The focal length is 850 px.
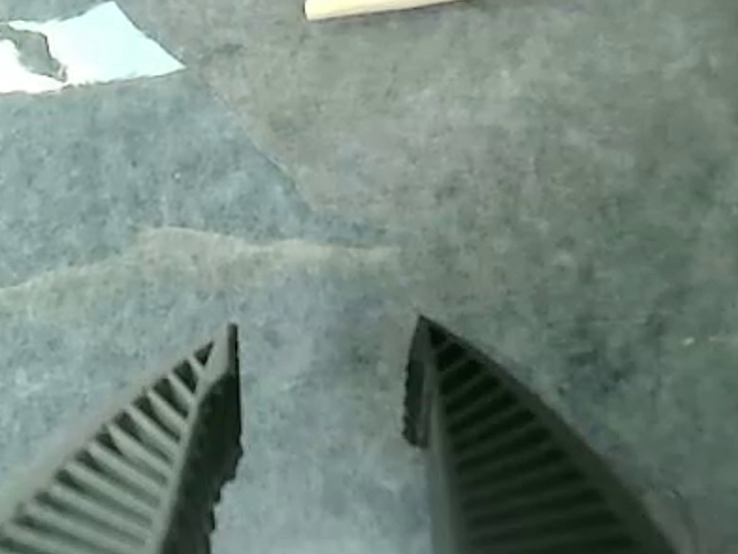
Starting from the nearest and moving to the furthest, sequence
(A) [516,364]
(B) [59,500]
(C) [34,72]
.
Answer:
(B) [59,500] → (A) [516,364] → (C) [34,72]

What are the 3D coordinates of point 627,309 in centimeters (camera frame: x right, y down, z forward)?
(4.1, 0.5, 13.9)

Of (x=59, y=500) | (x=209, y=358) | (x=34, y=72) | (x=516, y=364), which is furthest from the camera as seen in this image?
(x=34, y=72)

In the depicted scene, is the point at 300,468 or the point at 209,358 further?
the point at 300,468

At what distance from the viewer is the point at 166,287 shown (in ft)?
0.52

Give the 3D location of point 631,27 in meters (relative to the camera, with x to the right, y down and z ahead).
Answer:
(0.044, -0.042, 0.144)

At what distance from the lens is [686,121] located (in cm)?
14.0

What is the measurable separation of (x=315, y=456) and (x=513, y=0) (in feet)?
0.28

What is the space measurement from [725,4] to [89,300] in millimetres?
124

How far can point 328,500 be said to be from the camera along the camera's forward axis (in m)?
0.15

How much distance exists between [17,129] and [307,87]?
2.50 inches

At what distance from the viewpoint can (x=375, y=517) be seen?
144 millimetres

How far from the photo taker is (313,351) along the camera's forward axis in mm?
150

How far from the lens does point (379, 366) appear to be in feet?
0.48

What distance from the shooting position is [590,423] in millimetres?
139

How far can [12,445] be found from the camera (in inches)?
6.40

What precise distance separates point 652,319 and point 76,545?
0.09 m

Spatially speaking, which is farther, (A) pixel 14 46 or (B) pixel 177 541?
(A) pixel 14 46

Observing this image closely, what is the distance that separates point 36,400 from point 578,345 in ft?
0.33

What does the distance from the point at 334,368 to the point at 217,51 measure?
65mm

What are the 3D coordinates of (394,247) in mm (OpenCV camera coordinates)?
(4, -5, 149)

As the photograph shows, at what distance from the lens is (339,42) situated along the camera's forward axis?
0.16 metres
